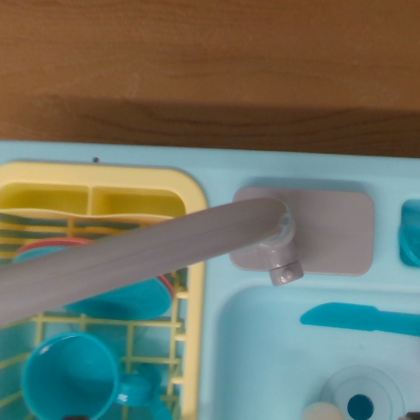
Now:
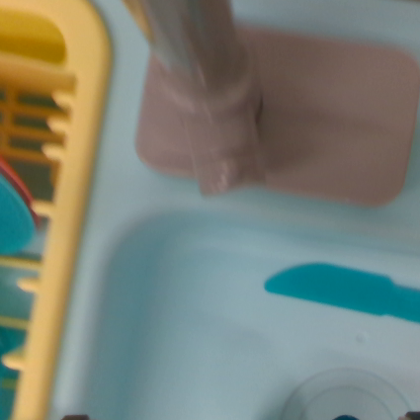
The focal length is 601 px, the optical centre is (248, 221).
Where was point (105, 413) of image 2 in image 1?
[220, 405]
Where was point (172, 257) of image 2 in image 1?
[243, 309]
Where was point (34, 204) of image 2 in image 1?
[176, 292]
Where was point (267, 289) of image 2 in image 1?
[302, 322]
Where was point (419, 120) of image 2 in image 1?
[377, 225]
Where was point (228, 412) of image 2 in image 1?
[287, 400]
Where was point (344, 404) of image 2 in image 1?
[357, 387]
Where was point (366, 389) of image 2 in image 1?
[369, 377]
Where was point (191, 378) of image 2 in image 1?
[262, 382]
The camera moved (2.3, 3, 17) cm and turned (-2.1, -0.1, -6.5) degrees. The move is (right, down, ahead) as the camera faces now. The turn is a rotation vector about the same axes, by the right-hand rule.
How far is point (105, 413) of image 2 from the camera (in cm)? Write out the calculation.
Same point in image 1: (220, 405)
Lens distortion: small
With the camera's turn undone = (220, 405) rotated by (2.1, 0.1, 6.5) degrees = (202, 377)
Parallax in x = 202 - 105 = 97 px
Pixels from centre = 202 - 248 = -46 px
Depth = (focal length * move right - pixels from centre * move ahead) / parallax = (601 * 2.3 - (-46) * 17) / 97 = (1382.3 - (-782)) / 97 = 2164.3 / 97 = 22.3 cm
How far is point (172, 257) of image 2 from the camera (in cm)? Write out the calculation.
Same point in image 1: (243, 309)
Lens distortion: small
With the camera's turn undone = (243, 309) rotated by (2.1, 0.1, 6.5) degrees = (235, 286)
Parallax in x = 235 - 172 = 63 px
Pixels from centre = 235 - 248 = -13 px
Depth = (focal length * move right - pixels from centre * move ahead) / parallax = (601 * 2.3 - (-13) * 17) / 63 = (1382.3 - (-221)) / 63 = 1603.3 / 63 = 25.4 cm
